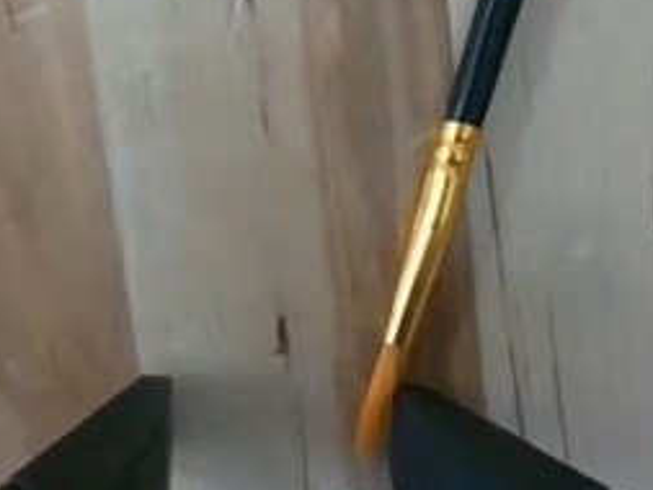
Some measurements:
- Kindly provide the distance between pixel 545,419 and the dark-handled brush at 486,27.
- Around 4.5 centimeters
- what depth is the dark-handled brush at 486,27 at
- Around 9.3 centimeters
- From the camera's point of view, is pixel 473,460 more than 14 centimeters away? Yes or no?
- No
- Taking depth into account, what's the distance between pixel 476,282 and pixel 372,419?
- Around 2.0 centimeters
- Is pixel 545,419 less than 4 centimeters out from the lens? Yes or no?
- No
- Give the 3D distance separating pixel 473,460 and pixel 646,96.
- Around 4.4 centimeters
